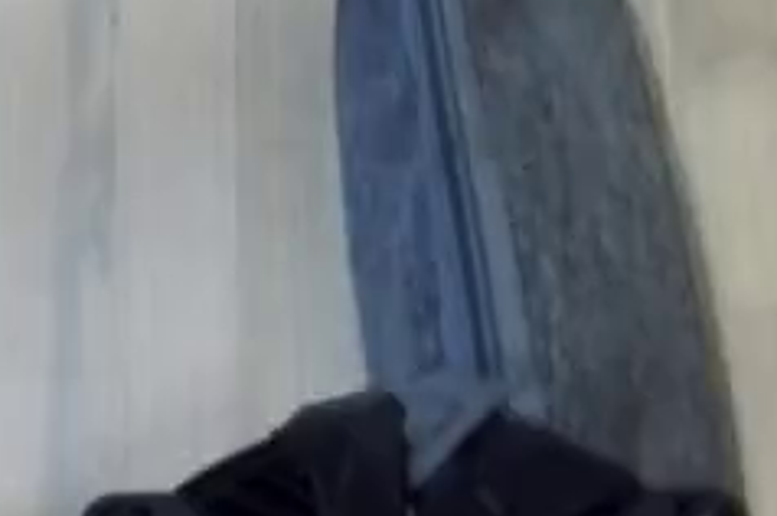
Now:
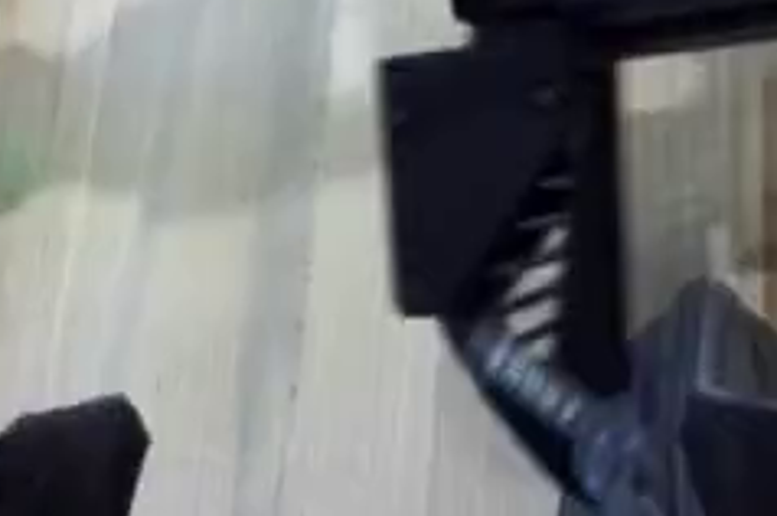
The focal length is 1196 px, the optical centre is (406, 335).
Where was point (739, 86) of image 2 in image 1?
out of view
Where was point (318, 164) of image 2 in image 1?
out of view
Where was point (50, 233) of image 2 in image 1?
out of view
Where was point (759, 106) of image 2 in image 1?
out of view
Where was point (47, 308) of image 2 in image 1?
out of view
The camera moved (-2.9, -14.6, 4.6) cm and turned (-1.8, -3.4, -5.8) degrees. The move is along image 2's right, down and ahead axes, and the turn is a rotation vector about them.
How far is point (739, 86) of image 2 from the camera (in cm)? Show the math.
In image 1: out of view, so can't triangulate
Estimated depth ≈ 33.3 cm
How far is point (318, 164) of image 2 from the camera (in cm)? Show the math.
In image 1: out of view, so can't triangulate
Estimated depth ≈ 38.4 cm
